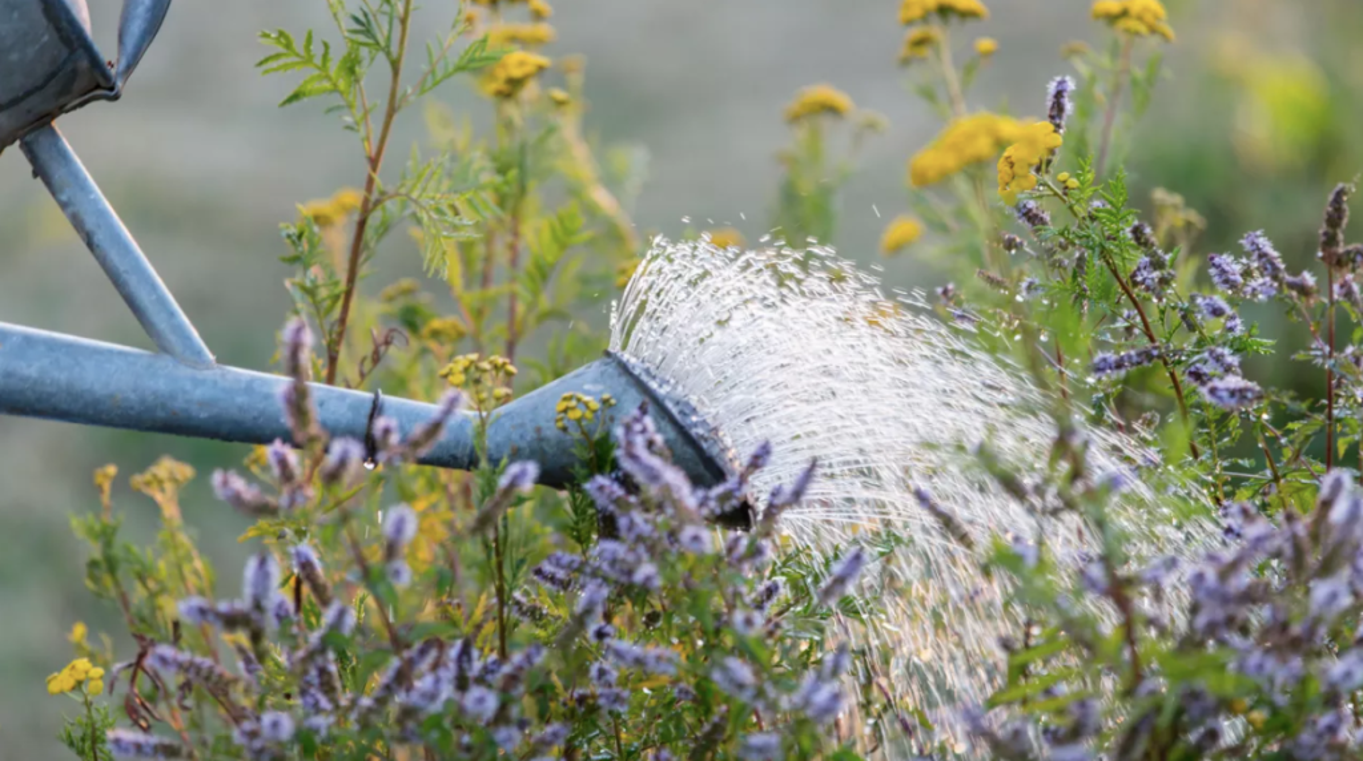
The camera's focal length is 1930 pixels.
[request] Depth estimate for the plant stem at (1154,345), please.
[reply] about 107.8 cm
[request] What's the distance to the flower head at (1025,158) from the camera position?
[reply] about 101.5 cm
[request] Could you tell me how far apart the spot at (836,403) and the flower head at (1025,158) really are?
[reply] about 18.8 cm
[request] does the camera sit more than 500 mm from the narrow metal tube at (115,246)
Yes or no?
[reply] yes
